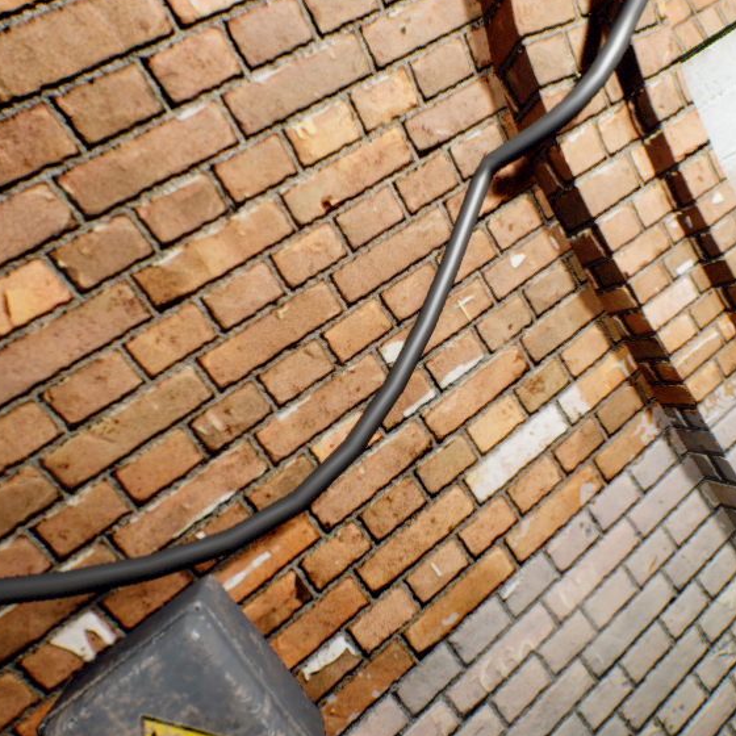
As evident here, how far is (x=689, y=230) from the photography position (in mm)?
984

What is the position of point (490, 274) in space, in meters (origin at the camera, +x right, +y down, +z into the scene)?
(0.29, -0.22, 0.99)

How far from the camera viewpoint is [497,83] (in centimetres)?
95

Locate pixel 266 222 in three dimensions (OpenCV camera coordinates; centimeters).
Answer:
(-20, -29, 83)

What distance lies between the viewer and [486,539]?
39.3 inches

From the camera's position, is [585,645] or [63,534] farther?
[585,645]

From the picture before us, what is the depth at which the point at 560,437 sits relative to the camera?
104 cm

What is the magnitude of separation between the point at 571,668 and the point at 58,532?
3.86 feet

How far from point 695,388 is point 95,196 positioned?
1352mm

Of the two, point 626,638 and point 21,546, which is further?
point 626,638

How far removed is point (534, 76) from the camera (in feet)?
2.83

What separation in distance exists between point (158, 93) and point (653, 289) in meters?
1.11

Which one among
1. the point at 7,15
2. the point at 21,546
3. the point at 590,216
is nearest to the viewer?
the point at 7,15

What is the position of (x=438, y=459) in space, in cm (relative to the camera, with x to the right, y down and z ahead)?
(16, 21, 97)

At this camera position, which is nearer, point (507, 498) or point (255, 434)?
point (255, 434)

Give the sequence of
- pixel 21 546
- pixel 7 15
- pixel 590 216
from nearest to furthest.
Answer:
pixel 7 15 → pixel 21 546 → pixel 590 216

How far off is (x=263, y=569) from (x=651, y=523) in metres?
0.99

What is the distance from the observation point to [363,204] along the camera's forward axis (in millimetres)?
888

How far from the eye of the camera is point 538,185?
3.31 feet

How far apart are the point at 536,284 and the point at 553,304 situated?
0.23ft

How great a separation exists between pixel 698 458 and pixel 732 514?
7.7 inches

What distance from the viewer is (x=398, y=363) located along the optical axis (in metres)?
0.87

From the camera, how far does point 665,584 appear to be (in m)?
1.10
